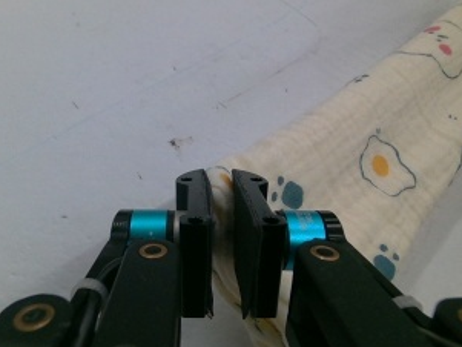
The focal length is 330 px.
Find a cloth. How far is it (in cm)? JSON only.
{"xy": [366, 161], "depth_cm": 16.3}
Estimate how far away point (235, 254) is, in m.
0.101
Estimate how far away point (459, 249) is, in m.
0.164
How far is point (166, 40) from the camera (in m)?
0.219
